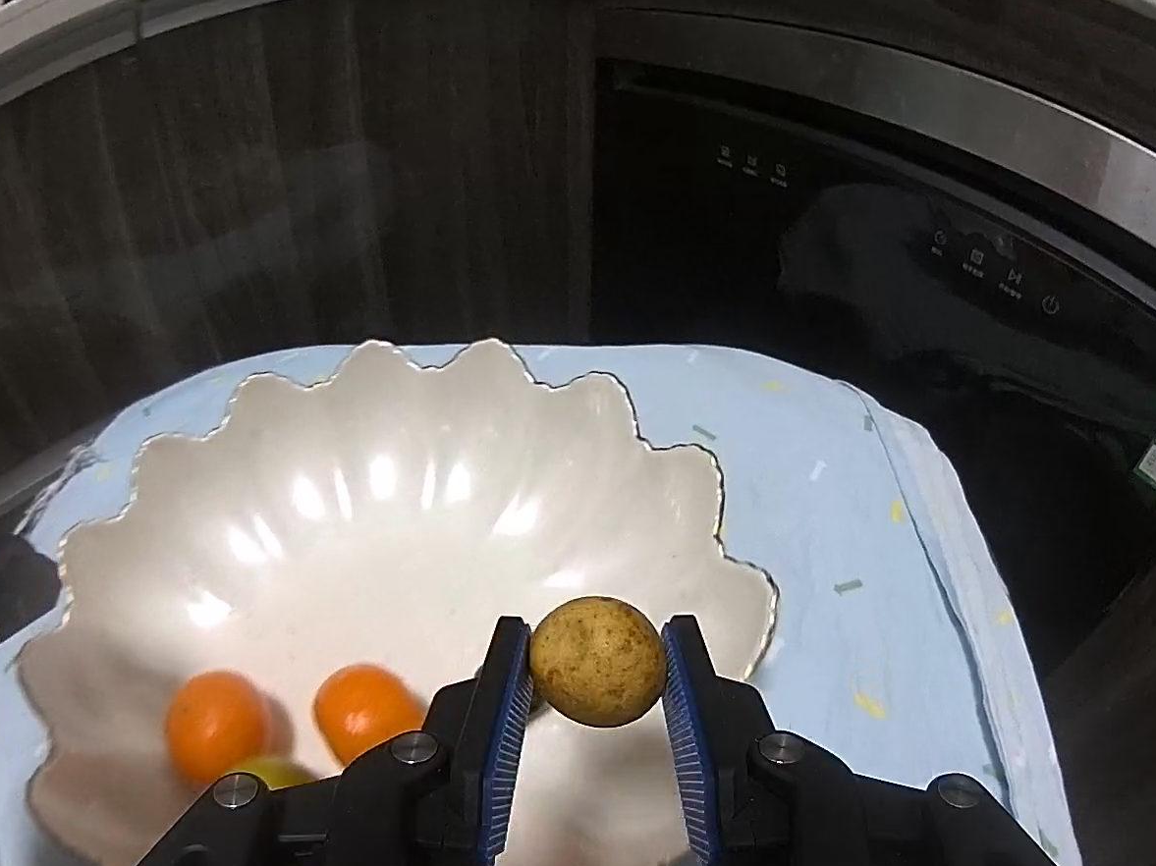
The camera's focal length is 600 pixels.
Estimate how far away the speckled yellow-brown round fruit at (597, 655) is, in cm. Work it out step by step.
True size ~ 2.5 cm
Edges: (597, 596), (597, 726)
Apparent size = 726 - 596 = 130 px
Depth = focal length * true size / apparent size = 600 * 2.5 / 130 = 11.5 cm
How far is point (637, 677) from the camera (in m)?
0.106
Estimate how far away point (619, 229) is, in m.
0.579
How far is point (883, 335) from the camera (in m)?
0.392
